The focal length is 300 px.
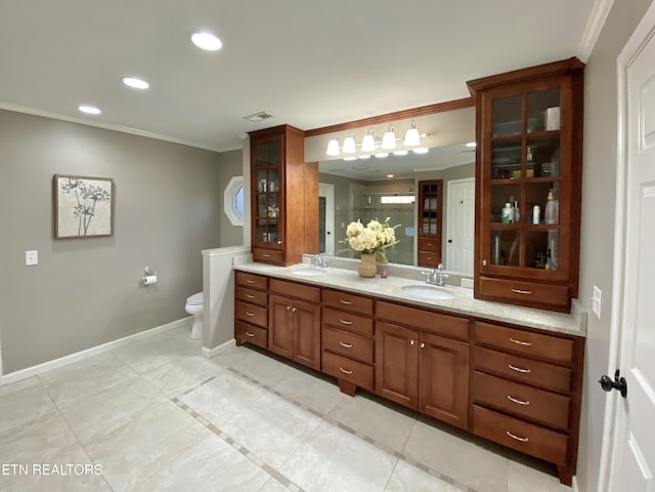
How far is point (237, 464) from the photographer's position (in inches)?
70.6

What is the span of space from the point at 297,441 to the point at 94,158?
330cm

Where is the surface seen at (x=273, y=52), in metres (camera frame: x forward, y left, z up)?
(1.69, 0.30, 1.09)

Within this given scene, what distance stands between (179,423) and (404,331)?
5.71 ft

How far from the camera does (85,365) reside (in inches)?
116

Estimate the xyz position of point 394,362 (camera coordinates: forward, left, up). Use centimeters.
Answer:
(223, -50, -86)

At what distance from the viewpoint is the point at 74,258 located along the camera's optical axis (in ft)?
9.86

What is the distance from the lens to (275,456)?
1.86m

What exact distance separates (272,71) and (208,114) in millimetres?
1126

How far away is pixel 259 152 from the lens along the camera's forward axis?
11.1 feet

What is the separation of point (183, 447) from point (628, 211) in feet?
8.45

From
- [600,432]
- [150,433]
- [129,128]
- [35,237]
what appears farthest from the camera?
[129,128]

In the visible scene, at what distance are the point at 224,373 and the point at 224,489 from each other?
1.26 metres

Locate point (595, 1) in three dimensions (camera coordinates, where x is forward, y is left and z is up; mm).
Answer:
(1253, -1120, 1022)

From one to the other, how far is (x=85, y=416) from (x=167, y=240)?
2.05 m

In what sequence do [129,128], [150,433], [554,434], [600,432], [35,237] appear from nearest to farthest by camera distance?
1. [600,432]
2. [554,434]
3. [150,433]
4. [35,237]
5. [129,128]

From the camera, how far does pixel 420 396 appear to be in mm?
2119

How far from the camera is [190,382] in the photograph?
8.72 feet

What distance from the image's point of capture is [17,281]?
266 centimetres

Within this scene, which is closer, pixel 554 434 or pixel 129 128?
pixel 554 434

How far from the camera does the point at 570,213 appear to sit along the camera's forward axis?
70.1 inches

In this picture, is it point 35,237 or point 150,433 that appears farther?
point 35,237

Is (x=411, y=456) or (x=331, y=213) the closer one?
(x=411, y=456)
